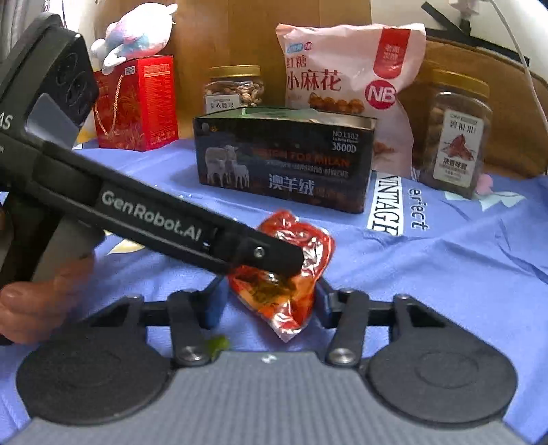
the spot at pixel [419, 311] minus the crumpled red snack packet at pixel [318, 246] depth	-0.069m
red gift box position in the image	[136, 102]
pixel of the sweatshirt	not in view
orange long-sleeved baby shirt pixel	orange long-sleeved baby shirt not visible
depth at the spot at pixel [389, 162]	0.339m
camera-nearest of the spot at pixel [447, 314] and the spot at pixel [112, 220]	the spot at pixel [112, 220]
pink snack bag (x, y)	[345, 78]
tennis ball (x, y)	not found
